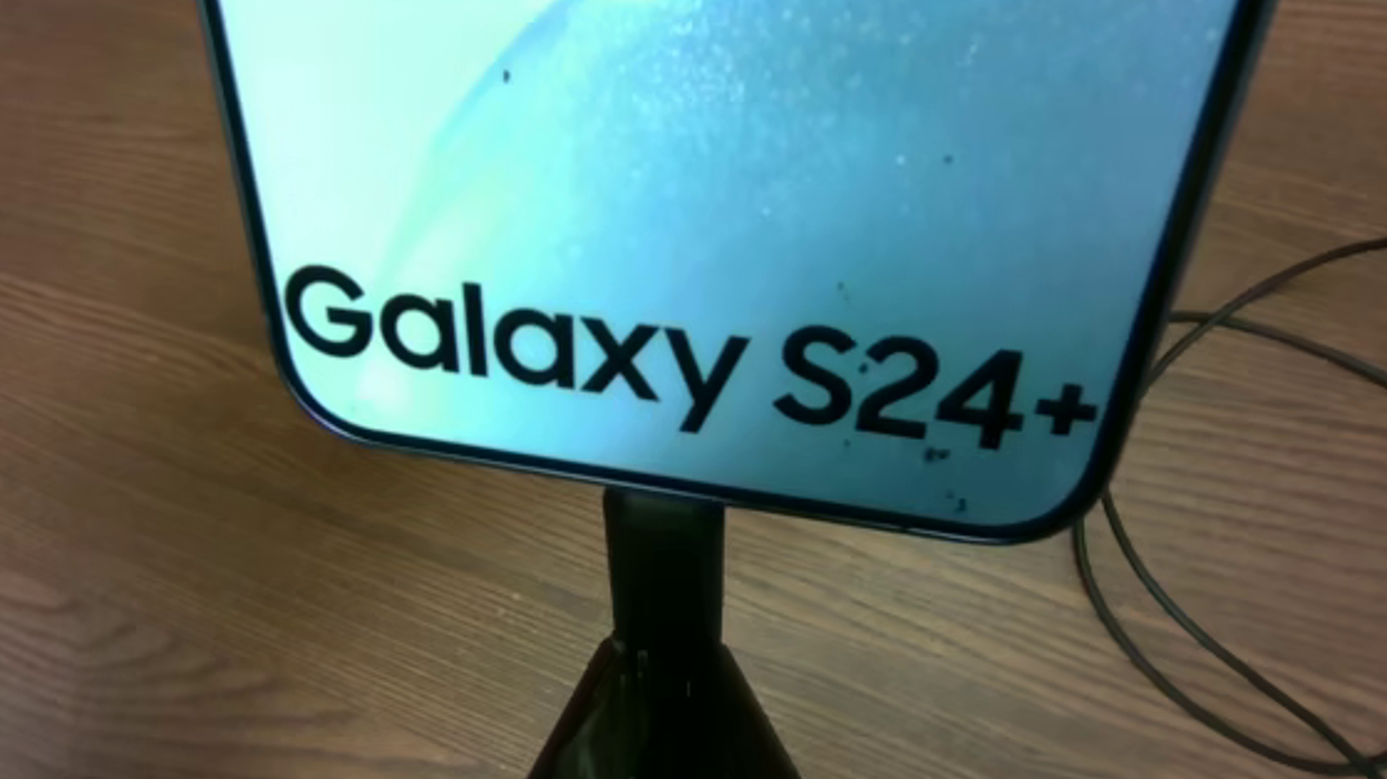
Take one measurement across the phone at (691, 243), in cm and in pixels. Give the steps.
Actual span ≈ 7.2 cm
Edges: (251, 243), (1187, 243)
Span in the image = 1187 - 251 = 936 px
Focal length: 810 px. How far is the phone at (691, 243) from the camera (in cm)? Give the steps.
Depth = focal length * actual span / span in the image = 810 * 7.2 / 936 = 6.2 cm
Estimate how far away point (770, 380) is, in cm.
6.4
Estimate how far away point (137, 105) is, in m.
0.54
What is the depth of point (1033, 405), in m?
0.06
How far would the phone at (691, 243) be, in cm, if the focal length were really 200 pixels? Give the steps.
Depth = focal length * actual span / span in the image = 200 * 7.2 / 936 = 1.5 cm
